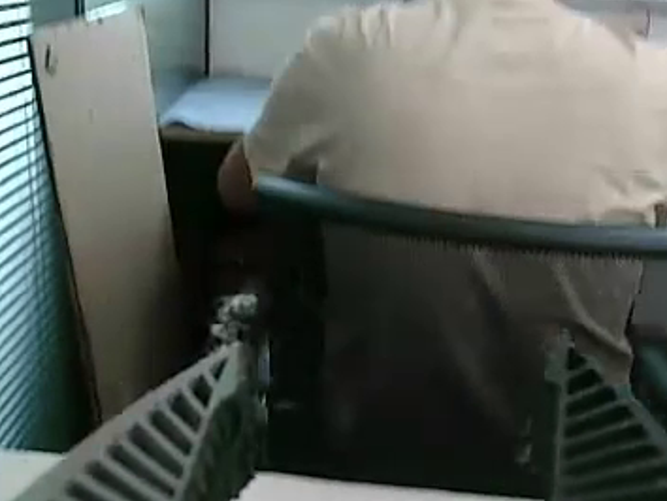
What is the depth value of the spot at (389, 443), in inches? 36.0 inches
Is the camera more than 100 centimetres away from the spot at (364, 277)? no
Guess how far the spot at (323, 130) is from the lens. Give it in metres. 0.903 metres
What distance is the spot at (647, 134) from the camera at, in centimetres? 85.7 centimetres
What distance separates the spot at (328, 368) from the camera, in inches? 35.4 inches
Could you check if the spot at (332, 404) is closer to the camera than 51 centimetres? no
